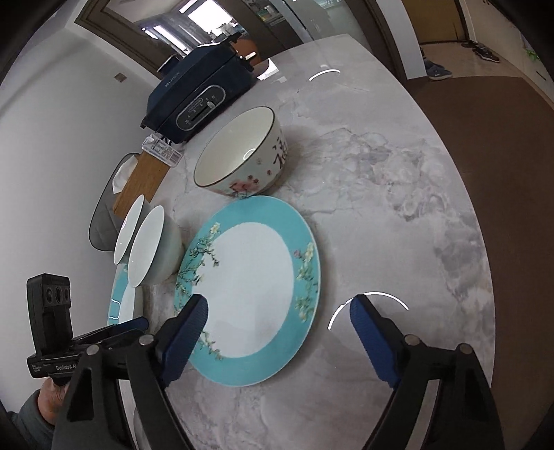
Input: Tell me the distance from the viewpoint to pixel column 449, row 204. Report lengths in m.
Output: 0.121 metres
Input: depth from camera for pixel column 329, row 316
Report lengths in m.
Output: 0.146 metres
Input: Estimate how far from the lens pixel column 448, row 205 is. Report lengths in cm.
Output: 12.1 centimetres
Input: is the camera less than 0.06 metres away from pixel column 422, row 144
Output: no
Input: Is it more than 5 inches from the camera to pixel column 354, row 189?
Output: yes
